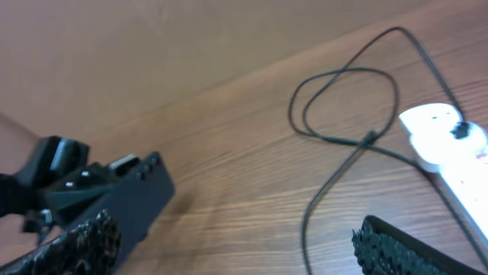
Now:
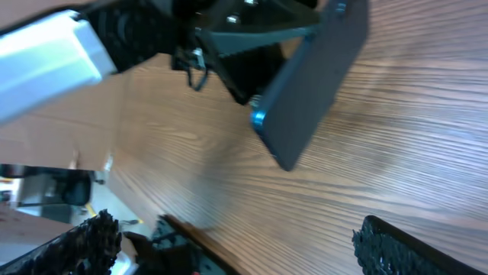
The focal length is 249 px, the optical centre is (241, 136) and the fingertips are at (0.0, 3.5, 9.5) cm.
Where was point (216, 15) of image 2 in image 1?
[60, 182]
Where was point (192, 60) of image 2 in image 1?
[40, 219]
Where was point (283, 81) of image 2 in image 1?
[87, 212]
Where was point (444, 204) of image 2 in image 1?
out of view
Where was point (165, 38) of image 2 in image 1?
[17, 203]
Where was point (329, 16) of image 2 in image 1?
[128, 179]
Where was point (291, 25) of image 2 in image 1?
[103, 184]
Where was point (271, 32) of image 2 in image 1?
[90, 189]
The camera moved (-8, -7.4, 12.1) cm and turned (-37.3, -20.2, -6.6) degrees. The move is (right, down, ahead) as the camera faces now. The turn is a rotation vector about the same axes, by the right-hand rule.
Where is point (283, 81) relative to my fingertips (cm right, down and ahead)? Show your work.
Match in image 1: (87, 212)
Lens distortion: small
Corrected for the turn = (87, 212) rotated by (37.3, 20.2, 6.6) degrees = (191, 31)
Disparity in x = 191 - 283 = -92 px
Pixels from centre = 191 - 241 = -50 px
Depth = (focal length * move right - pixels from centre * move ahead) / disparity = (249 * (-8) - (-50) * 12.1) / (-92) = (-1992 - (-605)) / (-92) = -1387 / (-92) = 15.1 cm
Right of the camera = (x - centre x) * depth / focal length = (283 - 241) * 15.1 / 249 = 2.5 cm
Down from the camera = (y - centre y) * depth / focal length = (81 - 136) * 15.1 / 249 = -3.3 cm
From the fingertips = (right, down, depth) - fingertips = (2.5, -3.3, 15.1) - (0.0, 3.5, 9.5) = (2.5, -6.8, 5.6) cm
Between the fingers? no
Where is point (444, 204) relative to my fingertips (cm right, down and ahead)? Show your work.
Match in image 1: out of view, so can't triangulate
Depth by eye ~ 25.6 cm
Right of the camera ~ 21.2 cm
Down from the camera ~ 7.1 cm
From the fingertips = (right, down, depth) - fingertips = (21.2, 7.1, 25.6) - (0.0, 3.5, 9.5) = (21.2, 3.6, 16.1) cm
Between the fingers? no
